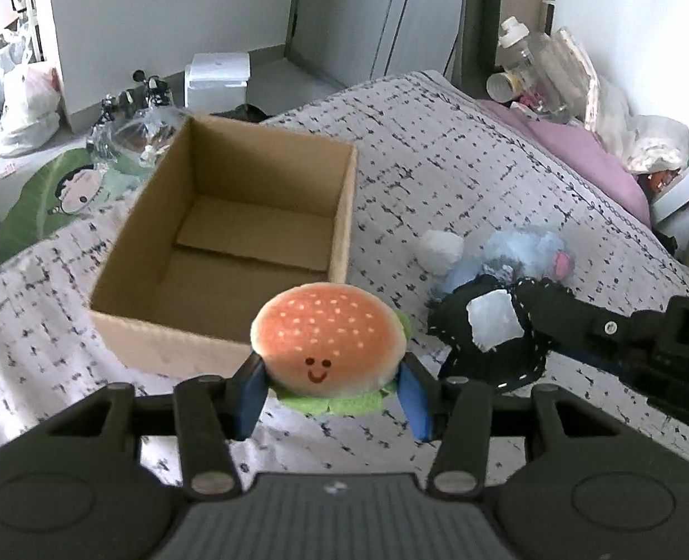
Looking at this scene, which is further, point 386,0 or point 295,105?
point 295,105

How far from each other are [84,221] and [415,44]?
3.835ft

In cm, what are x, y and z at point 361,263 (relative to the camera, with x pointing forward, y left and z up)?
(39.2, -1.6, 1.6)

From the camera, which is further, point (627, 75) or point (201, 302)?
point (627, 75)

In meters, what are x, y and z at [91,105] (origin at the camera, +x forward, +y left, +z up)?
(1.069, 0.814, 0.554)

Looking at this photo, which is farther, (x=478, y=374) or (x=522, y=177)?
(x=522, y=177)

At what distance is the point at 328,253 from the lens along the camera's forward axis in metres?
0.379

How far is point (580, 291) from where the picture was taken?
418 millimetres

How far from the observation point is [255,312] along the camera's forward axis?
1.106ft

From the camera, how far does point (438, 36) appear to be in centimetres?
108.9

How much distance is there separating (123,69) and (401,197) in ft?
3.781

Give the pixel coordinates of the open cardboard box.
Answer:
(227, 270)

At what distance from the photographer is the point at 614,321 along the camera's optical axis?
12.7 cm

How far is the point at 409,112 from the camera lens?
1.806 feet

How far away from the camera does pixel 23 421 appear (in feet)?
0.766

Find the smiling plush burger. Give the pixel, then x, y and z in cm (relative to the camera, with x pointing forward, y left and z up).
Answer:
(328, 346), at (11.6, 0.4, -1.9)

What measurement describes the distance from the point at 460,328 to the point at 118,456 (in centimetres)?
14.5

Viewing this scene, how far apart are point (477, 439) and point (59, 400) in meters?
0.314

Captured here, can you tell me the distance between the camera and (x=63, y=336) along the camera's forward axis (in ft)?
0.944
